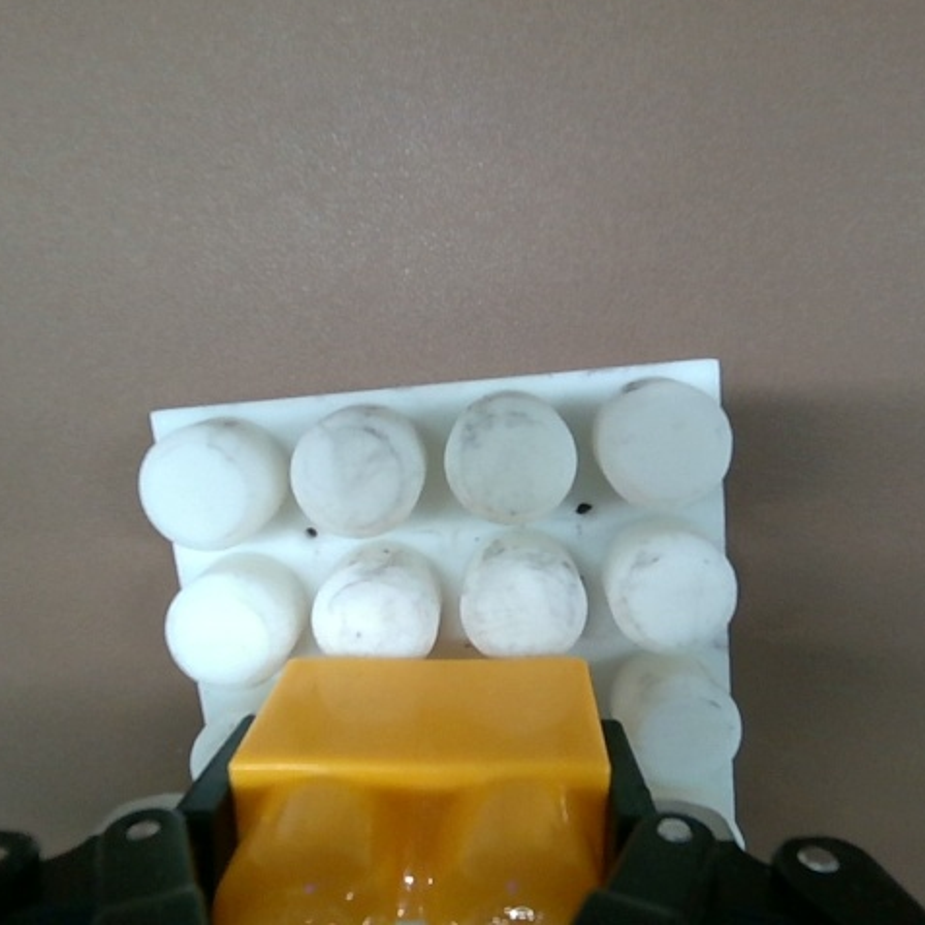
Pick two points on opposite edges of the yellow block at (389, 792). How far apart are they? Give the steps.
Physical span: about 6.1 cm
Edges: (233, 792), (609, 792)
Span in the image = 609 - 233 = 376 px
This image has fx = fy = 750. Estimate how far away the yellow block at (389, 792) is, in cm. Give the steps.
Depth = focal length * physical span / span in the image = 750 * 6.1 / 376 = 12.2 cm
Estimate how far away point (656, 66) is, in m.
0.159
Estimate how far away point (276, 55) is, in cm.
16.0
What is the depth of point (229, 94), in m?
0.162
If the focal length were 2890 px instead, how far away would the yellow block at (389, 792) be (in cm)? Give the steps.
Depth = focal length * physical span / span in the image = 2890 * 6.1 / 376 = 46.9 cm
